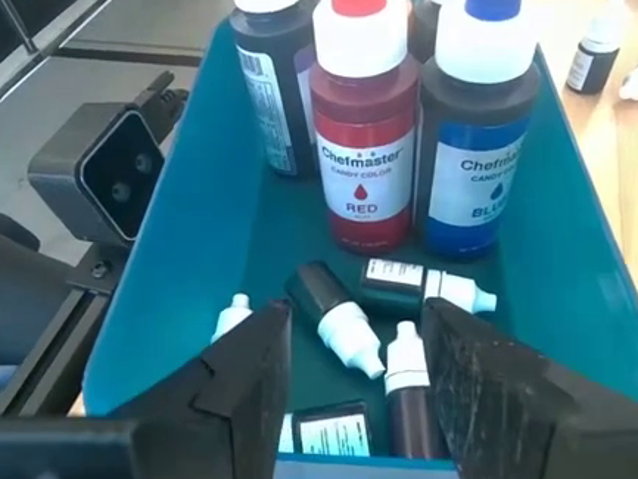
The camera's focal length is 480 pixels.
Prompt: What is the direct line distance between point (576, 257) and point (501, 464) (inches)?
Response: 3.3 inches

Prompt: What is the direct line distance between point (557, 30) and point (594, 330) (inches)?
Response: 9.3 inches

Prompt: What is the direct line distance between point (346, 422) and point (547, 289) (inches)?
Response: 3.1 inches

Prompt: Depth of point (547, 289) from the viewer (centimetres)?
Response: About 15.4 centimetres from the camera.

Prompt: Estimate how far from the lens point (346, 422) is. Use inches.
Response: Point (346, 422) sits about 5.5 inches away.

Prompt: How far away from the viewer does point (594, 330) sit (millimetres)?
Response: About 124 millimetres.

